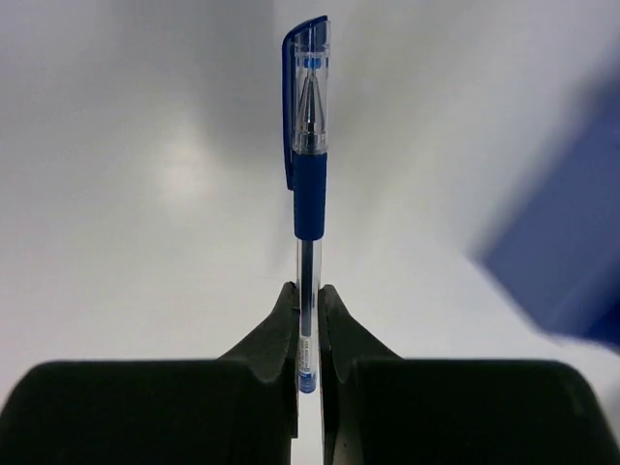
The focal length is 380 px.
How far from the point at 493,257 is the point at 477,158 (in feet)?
0.216

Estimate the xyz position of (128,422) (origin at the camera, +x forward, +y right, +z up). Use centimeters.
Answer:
(3.0, -1.5, -1.5)

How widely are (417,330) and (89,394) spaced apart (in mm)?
301

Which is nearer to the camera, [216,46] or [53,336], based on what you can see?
[216,46]

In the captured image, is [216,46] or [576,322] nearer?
[216,46]

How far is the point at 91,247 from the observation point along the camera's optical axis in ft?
0.675

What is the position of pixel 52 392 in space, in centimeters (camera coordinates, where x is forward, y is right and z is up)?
(3.2, -2.2, -1.3)

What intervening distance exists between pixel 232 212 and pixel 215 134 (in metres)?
0.045

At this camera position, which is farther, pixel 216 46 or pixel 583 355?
pixel 583 355

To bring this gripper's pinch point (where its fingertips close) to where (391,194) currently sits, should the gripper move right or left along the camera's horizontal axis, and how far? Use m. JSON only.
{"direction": "right", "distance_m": 0.048}

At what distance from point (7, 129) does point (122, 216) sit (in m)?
0.060

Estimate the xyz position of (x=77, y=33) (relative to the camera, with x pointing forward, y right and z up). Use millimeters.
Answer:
(154, -98, 83)

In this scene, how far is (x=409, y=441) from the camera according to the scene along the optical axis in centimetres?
3.5

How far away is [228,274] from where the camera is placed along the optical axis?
0.774 feet

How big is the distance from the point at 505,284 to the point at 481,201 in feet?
0.183

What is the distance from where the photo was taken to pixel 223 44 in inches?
6.61

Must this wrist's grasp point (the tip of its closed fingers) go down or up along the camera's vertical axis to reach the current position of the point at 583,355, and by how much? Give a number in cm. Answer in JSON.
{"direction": "down", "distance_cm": 10.2}

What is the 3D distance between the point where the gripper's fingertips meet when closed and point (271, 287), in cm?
10.5

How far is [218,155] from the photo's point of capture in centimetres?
19.5

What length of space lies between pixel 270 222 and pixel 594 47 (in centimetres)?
20.6

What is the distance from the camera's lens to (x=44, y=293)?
0.214m

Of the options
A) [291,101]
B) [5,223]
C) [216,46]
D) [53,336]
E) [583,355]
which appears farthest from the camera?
[583,355]

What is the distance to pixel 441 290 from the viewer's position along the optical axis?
289 millimetres

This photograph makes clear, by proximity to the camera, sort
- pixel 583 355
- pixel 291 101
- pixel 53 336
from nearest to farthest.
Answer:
pixel 291 101, pixel 53 336, pixel 583 355

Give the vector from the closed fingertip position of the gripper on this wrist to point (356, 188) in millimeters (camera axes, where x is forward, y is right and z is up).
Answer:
(75, 26, 50)

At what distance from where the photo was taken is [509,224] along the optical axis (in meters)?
0.243

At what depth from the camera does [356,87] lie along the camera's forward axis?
0.630ft
